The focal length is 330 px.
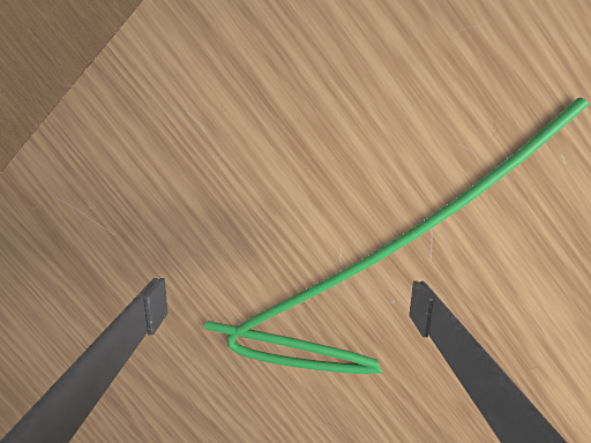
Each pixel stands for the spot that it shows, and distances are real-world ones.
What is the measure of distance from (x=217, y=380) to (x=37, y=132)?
0.775 ft

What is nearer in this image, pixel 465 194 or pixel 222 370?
pixel 465 194

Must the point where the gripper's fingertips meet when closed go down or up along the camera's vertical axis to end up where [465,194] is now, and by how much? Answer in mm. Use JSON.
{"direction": "up", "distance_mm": 48}

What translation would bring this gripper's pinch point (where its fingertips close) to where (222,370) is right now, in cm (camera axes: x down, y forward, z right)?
(9.0, 13.0, -5.7)

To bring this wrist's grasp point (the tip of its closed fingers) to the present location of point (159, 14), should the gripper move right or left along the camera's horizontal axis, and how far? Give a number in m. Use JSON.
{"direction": "left", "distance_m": 0.084}

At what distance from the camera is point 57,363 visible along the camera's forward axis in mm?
300

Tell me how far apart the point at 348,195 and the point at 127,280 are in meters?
0.186

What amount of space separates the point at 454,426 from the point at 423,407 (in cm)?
2.6

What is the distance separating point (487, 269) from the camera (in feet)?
0.693

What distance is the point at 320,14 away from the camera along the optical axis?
0.194 m

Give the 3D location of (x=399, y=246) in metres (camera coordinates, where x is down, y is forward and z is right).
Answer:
(0.016, 0.211, 0.067)

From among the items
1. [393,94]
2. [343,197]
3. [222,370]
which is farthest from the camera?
[222,370]

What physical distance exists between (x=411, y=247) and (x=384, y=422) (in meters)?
0.141

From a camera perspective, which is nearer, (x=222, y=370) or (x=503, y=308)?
(x=503, y=308)

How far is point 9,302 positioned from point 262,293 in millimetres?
234

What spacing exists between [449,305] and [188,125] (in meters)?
0.213

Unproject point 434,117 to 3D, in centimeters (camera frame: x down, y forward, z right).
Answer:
(-6.2, 19.6, 8.2)

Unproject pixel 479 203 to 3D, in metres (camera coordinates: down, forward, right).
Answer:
(-0.011, 0.203, 0.113)

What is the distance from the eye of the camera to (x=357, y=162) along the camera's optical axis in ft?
0.689

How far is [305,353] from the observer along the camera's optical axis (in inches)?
9.85

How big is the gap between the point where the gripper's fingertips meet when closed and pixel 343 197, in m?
0.098

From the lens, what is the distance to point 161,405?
0.289 m

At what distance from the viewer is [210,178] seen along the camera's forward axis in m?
0.230

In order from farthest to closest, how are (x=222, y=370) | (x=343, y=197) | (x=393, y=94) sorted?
1. (x=222, y=370)
2. (x=343, y=197)
3. (x=393, y=94)

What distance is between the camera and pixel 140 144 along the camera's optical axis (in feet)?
0.768

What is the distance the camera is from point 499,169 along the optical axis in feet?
0.627

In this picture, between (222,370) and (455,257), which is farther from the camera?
(222,370)
